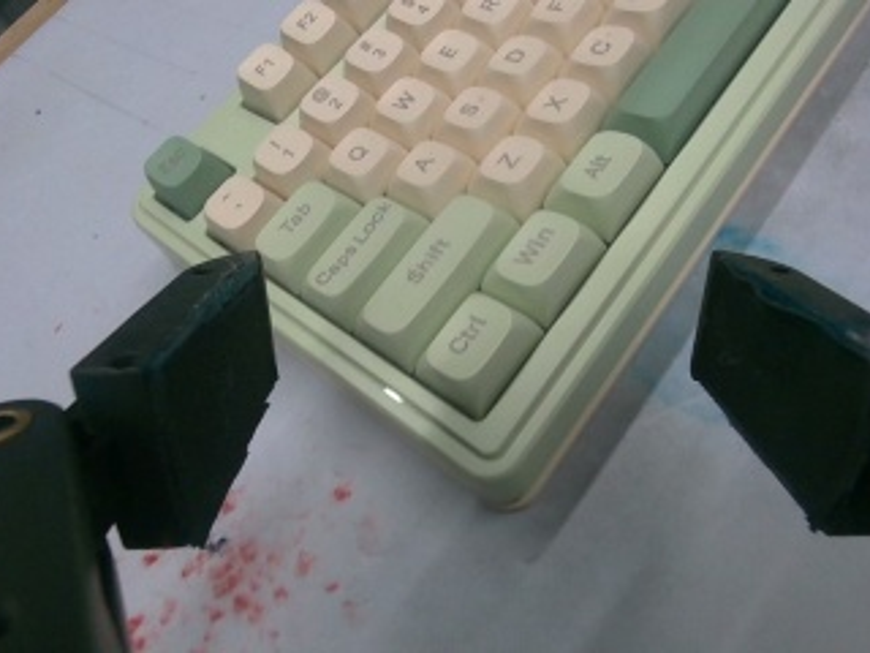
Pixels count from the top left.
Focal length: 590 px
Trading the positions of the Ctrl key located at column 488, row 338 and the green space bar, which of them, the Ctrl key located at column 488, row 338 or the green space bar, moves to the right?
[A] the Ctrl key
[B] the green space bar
A
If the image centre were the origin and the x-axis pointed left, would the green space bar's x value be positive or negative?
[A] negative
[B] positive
A
